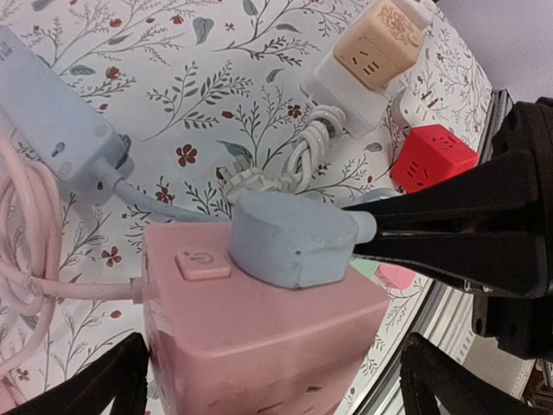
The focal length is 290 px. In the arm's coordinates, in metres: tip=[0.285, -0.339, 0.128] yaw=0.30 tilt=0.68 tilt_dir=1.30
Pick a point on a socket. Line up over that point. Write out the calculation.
Socket: pixel (381, 45)
Where the gripper would land: (275, 355)
Offset right in the image ≈ 0.114 m
Offset up in the image ≈ 0.194 m
Image right, in the arm's axes = (cos(yaw), sin(yaw)) = (cos(0.30), sin(0.30)) = (0.955, 0.296)
Image up, in the arm's axes = (-sin(yaw), cos(yaw)) = (-0.296, 0.955)
Move = offset right × image right + offset up × image up = 0.114 × (0.955, 0.296) + 0.194 × (-0.296, 0.955) = (0.051, 0.219) m
Target = tip + move = (0.285, -0.339) + (0.051, 0.219) = (0.336, -0.120) m
Length of the move = √(0.051² + 0.219²) = 0.225 m
Lined up already (within 0.02 m)? 0.225 ≥ 0.02, so no
